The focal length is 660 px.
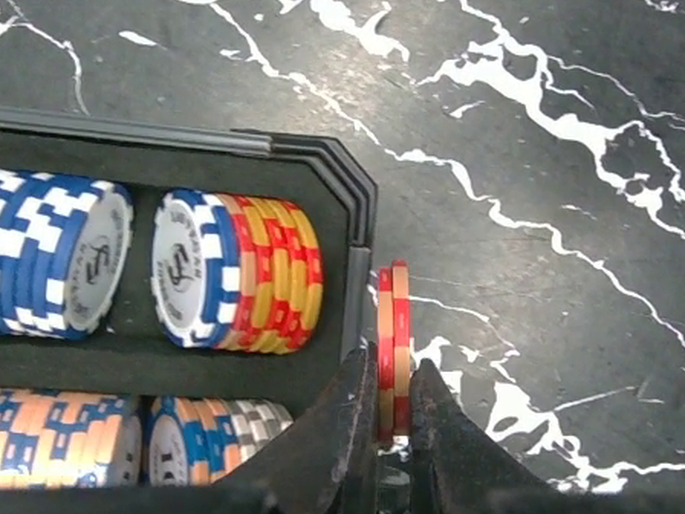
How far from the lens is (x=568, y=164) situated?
0.22 metres

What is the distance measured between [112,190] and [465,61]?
0.12m

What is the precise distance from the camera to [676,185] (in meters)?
0.22

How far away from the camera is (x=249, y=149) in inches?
6.49

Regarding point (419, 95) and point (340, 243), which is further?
point (419, 95)

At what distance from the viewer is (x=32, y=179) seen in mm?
158

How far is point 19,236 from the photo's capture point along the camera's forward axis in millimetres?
149

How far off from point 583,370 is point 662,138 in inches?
3.38

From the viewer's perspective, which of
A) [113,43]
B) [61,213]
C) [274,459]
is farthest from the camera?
[113,43]

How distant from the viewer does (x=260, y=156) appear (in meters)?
0.17

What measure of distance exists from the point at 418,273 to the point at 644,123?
94 mm

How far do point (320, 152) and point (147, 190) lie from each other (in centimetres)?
5.1

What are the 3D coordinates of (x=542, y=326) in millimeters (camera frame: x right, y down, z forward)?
(70, 24, 225)

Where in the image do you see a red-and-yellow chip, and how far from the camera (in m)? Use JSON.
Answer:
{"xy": [387, 341], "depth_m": 0.130}

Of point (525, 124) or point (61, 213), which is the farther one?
point (525, 124)

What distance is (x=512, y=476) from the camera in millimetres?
77

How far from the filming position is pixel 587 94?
0.722 feet

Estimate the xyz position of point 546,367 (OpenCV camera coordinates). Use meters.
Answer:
(0.072, 0.039, 0.226)
